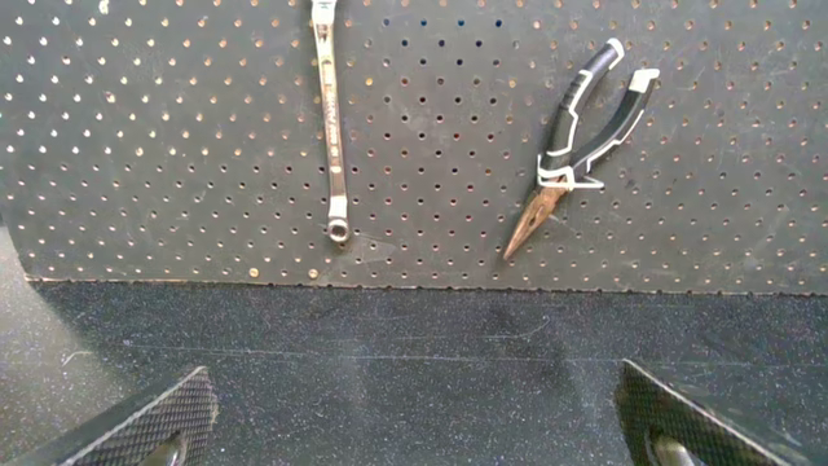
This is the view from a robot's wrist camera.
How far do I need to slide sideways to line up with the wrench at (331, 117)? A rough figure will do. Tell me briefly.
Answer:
For the wrench at (331, 117): 68 millimeters left.
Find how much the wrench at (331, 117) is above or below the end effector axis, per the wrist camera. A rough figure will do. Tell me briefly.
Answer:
Roughly 14 millimeters up.
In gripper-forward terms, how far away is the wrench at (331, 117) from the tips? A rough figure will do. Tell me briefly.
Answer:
The wrench at (331, 117): 235 millimeters.
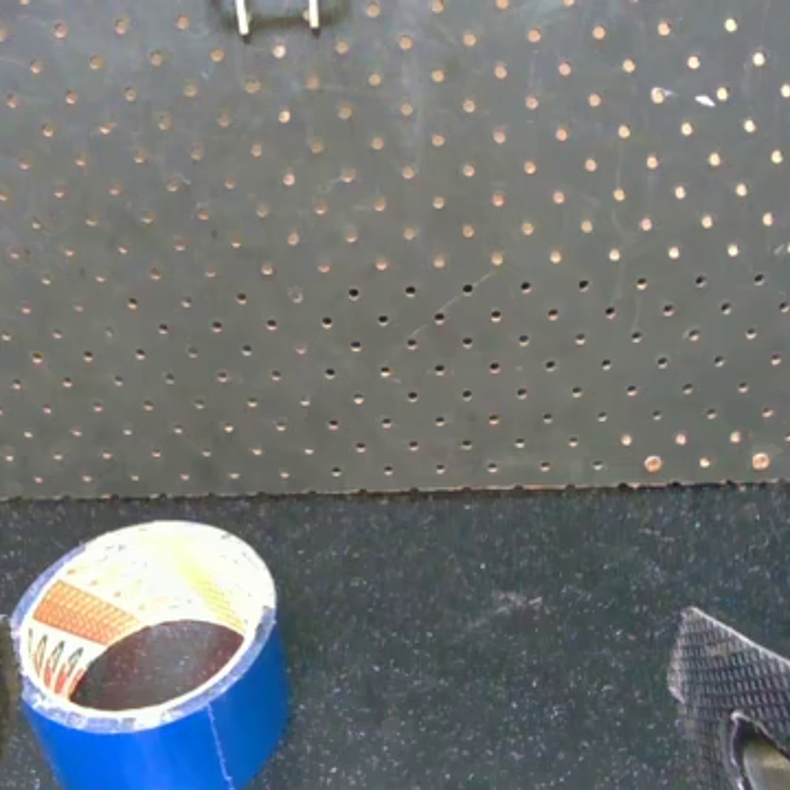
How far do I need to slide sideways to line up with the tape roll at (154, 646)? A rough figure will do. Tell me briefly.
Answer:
For the tape roll at (154, 646): 81 millimeters left.
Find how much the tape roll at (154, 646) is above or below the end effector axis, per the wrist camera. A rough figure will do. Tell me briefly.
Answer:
Roughly 153 millimeters down.
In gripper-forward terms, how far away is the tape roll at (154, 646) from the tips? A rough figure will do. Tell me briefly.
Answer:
The tape roll at (154, 646): 136 millimeters.
